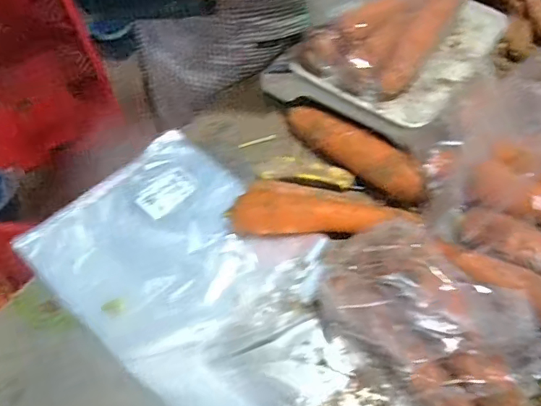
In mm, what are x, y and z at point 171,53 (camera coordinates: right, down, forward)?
(-146, -226, 761)

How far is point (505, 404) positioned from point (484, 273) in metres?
0.123

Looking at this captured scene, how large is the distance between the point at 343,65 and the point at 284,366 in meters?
0.358

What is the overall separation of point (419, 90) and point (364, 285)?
274 mm

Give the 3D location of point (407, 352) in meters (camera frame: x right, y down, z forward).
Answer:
(0.135, 0.146, 0.478)

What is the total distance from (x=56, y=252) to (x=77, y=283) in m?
0.050

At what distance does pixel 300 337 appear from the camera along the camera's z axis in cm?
54.4

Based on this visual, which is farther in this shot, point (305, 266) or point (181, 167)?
point (181, 167)

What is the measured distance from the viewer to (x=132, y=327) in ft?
1.869

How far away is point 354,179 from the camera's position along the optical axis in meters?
0.636

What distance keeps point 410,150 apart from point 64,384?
1.488ft

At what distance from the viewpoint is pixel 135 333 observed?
56.4 cm

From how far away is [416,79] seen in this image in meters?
0.627

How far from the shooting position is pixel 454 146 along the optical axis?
0.558 m

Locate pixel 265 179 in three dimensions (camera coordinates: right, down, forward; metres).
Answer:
(-0.004, -0.032, 0.648)

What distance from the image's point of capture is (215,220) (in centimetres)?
63.7

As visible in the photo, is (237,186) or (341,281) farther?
(237,186)

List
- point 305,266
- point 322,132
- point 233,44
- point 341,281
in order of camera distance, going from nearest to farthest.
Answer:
1. point 341,281
2. point 305,266
3. point 322,132
4. point 233,44

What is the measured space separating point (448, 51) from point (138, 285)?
0.519m

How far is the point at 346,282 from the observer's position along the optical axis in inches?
20.15

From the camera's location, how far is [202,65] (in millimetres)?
773

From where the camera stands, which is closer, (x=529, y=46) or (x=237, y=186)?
(x=237, y=186)

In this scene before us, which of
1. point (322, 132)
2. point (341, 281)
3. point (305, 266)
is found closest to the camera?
point (341, 281)
